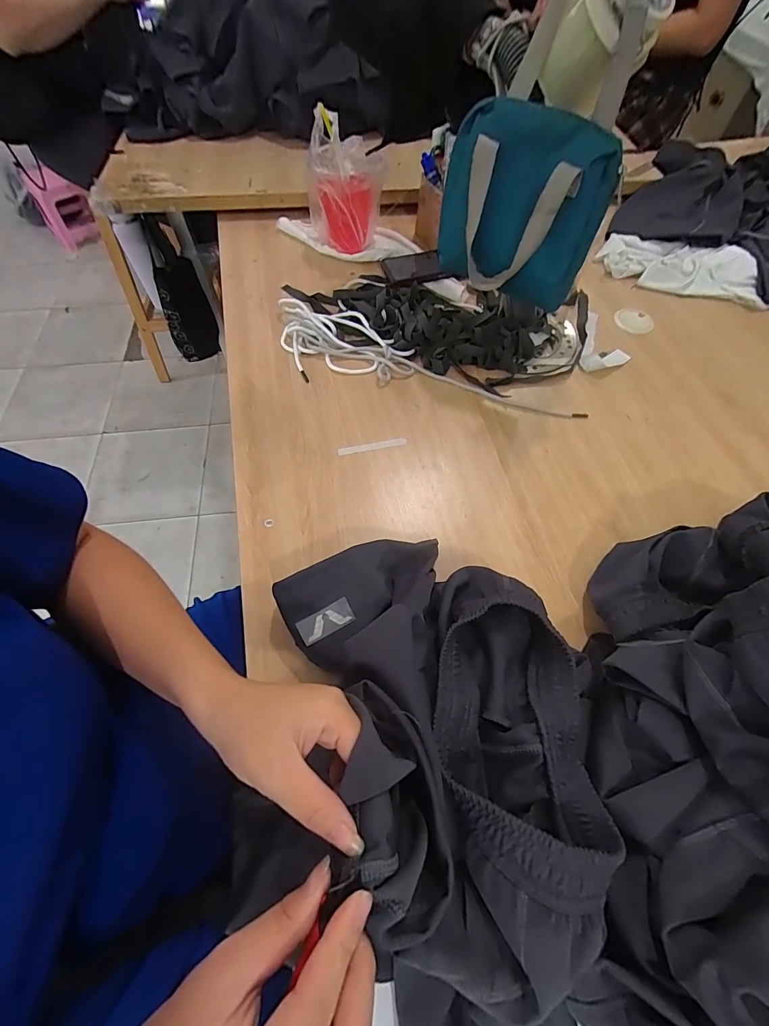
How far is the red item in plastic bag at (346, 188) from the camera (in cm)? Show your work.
Edges: (336, 113), (336, 252)
Actual size ≈ 25.2 cm
Size in the image = 252 - 113 = 139 px
Focal length ≈ 390 px
Depth = focal length · actual size / size in the image = 390 · 25.2 / 139 = 70.7 cm
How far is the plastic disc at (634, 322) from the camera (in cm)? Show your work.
Edges: (614, 319), (654, 324)
Actual size ≈ 7.1 cm
Size in the image = √((654 - 614)² + (324 - 319)²) = 40 px
Depth = focal length · actual size / size in the image = 390 · 7.1 / 40 = 69.2 cm
